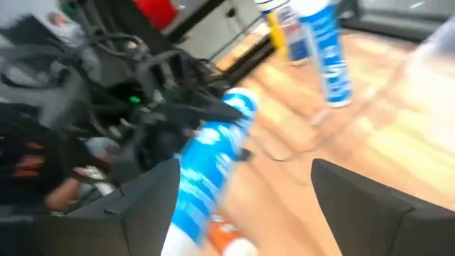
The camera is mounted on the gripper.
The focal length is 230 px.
Input: Tell me the along-axis distance from the gripper's tips to the lysol wipes canister at x=210, y=153. Reply in plain English.
Output: The fingertips would draw level with the lysol wipes canister at x=210, y=153 after a forward move of 3.3 inches.
Input: If you want to line up with the lysol wipes canister at x=210, y=153, is it a left or a right move? Reply in plain English.
Output: The side of the gripper that the lysol wipes canister at x=210, y=153 is on is the left.
